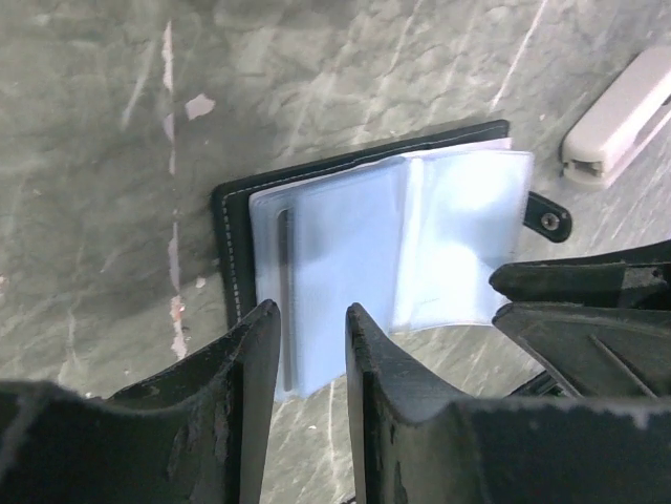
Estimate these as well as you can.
- Is the separation between the surface at (132, 114) and the camera under 8 centimeters? (Y/N)
- N.
- Estimate the extra distance from the camera to the surface at (284, 373) compared with the surface at (98, 77).
- ~7.4 centimeters.
- What distance is the surface at (413, 118) from the camera at?
- ~19.3 centimeters.
- Work out how far the surface at (409, 66) is from the camera's viewpoint.
- ~18.0 centimeters.
- Estimate how far from the lens the surface at (327, 109) is.
- ~16.4 centimeters.
- how far away is the surface at (229, 205) from the camera in this shot
- ~14.9 centimeters.
- What distance is there between the surface at (409, 66) and the surface at (413, 118)?
- ~2.2 centimeters.
